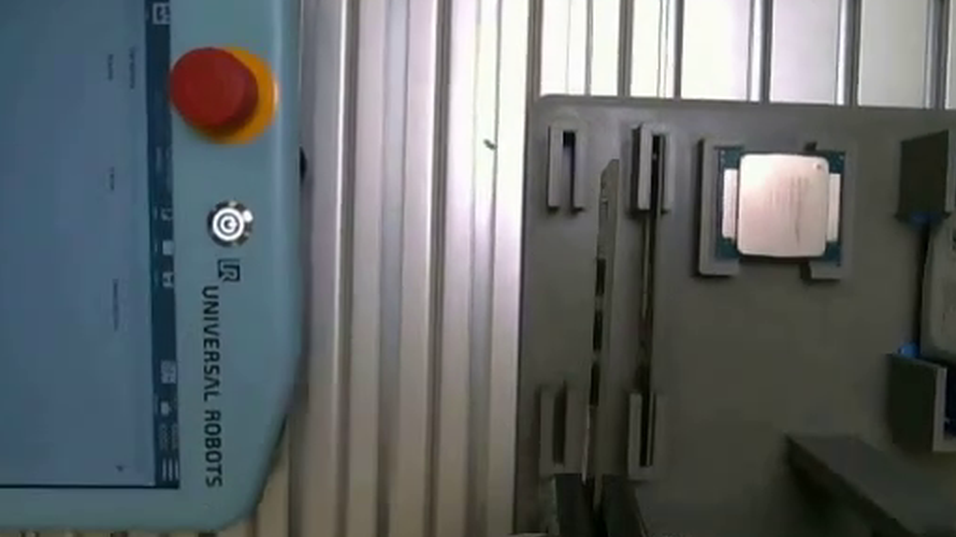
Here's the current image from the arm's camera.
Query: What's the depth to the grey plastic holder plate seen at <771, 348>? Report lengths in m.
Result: 0.320
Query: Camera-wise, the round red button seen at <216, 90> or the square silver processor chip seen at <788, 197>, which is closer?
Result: round red button
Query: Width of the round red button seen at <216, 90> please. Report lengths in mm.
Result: 29
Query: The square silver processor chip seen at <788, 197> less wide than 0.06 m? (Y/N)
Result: Y
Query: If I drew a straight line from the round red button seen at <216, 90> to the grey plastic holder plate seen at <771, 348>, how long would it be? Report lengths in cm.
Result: 24.5
